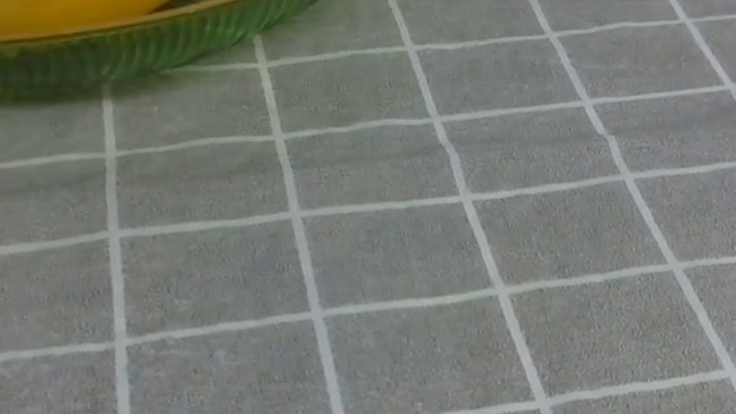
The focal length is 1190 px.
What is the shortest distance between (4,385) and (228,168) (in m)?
0.094

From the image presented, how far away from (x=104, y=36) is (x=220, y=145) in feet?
0.143

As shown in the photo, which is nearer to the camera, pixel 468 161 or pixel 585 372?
pixel 585 372

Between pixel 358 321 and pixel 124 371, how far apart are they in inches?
2.28

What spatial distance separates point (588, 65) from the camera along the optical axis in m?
0.388

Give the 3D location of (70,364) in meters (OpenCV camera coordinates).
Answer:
(-0.071, 0.038, 0.289)

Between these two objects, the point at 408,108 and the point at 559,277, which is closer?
the point at 559,277

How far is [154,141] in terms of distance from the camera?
35.8 cm

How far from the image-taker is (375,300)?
305 millimetres

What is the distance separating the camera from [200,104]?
0.373 metres

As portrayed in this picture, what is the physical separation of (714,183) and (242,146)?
0.452 feet

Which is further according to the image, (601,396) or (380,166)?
(380,166)

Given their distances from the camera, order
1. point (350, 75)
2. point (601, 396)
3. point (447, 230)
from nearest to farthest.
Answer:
point (601, 396)
point (447, 230)
point (350, 75)

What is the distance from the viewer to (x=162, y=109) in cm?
37.0

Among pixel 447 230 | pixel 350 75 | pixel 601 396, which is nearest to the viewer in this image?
pixel 601 396

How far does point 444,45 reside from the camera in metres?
0.398

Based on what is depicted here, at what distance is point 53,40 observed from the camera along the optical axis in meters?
0.345

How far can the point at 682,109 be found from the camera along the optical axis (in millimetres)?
368

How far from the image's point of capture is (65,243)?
323 mm

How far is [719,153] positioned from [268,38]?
0.494 feet

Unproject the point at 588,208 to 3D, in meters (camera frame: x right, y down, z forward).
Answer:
(0.062, 0.000, 0.333)

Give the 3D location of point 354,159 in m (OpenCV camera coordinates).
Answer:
(-0.004, -0.014, 0.351)

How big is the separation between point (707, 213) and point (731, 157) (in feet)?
0.095
